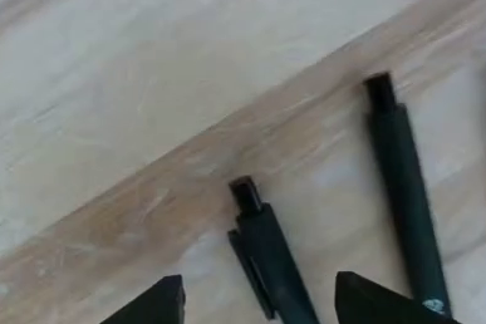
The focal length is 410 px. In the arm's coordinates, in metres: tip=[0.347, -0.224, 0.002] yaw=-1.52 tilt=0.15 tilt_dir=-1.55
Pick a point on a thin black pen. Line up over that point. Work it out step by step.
Thin black pen: at (289, 314)
Where the gripper would land: (254, 281)
Gap right in the image ≈ 0.010 m
Gap up in the image ≈ -0.011 m
Image right, in the arm's axes = (cos(yaw), sin(yaw)) = (cos(-1.52), sin(-1.52)) = (0.051, -0.999)
Image up, in the arm's axes = (-sin(yaw), cos(yaw)) = (0.999, 0.051)
Move = gap right · image right + gap up · image up = 0.010 · (0.051, -0.999) + (-0.011) · (0.999, 0.051) = (-0.010, -0.011) m
New position = tip + move = (0.347, -0.224) + (-0.010, -0.011) = (0.337, -0.235) m
Distance to move = √((-0.010)² + (-0.011)²) = 0.015 m
Lined up before moving (within 0.02 m)? 0.015 < 0.02, so yes
